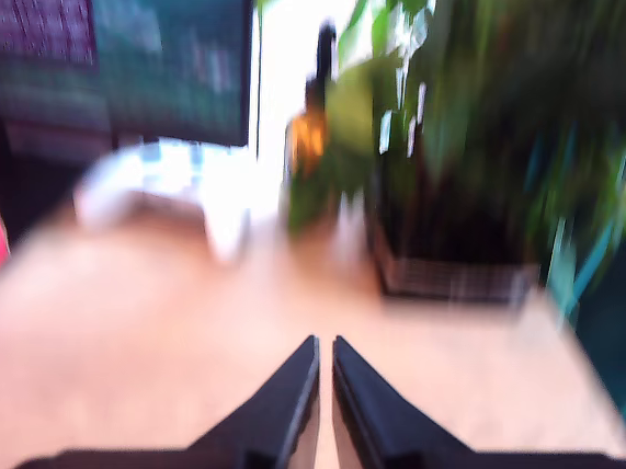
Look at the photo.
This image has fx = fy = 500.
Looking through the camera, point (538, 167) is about 341 millimeters away.
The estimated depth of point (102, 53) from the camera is 334 millimeters.
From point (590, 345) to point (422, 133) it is 453 millimeters.
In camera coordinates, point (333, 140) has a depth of 348 millimeters.
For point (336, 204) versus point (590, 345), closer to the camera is point (336, 204).
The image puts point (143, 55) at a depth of 332 millimeters.
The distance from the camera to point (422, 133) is 301 millimeters.
